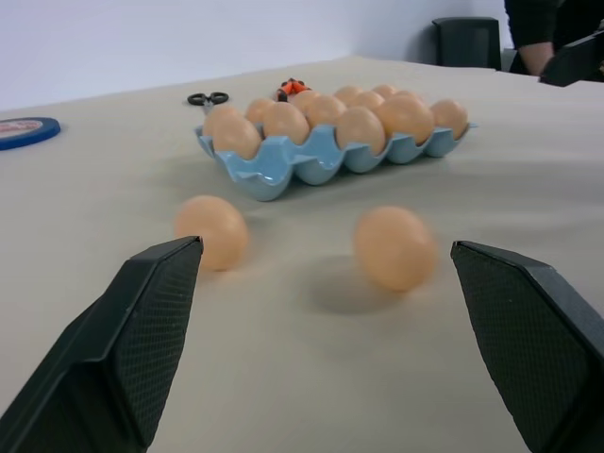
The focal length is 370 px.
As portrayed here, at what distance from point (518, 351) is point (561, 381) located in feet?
0.034

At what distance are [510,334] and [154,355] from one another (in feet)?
0.234

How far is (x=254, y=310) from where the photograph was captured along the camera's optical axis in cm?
18.7

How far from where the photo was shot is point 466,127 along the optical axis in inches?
13.71

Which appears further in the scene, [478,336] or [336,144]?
[336,144]

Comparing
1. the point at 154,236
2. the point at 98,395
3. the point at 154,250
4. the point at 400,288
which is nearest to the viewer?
the point at 98,395

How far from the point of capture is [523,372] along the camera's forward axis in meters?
0.071

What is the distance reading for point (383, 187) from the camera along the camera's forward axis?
0.310m

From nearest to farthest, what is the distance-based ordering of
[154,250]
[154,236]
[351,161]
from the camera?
[154,250] < [154,236] < [351,161]

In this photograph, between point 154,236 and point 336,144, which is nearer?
point 154,236

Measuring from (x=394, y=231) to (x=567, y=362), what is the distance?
0.397 ft

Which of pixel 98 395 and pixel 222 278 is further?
pixel 222 278

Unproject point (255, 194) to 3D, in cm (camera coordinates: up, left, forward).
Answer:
(2.5, 3.4, 27.9)

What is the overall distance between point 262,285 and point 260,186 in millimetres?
89

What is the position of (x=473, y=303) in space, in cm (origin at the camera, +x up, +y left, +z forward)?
(-1.9, -4.3, 9.2)

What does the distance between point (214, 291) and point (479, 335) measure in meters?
0.144

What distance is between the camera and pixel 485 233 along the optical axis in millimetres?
240

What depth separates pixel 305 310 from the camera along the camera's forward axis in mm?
184

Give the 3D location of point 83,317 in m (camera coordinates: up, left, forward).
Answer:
(-0.015, 0.037, 0.063)

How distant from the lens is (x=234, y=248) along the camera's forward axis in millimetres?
201

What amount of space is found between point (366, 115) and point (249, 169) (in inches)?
4.26

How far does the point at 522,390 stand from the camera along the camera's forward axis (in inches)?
2.82

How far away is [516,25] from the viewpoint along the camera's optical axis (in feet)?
2.855
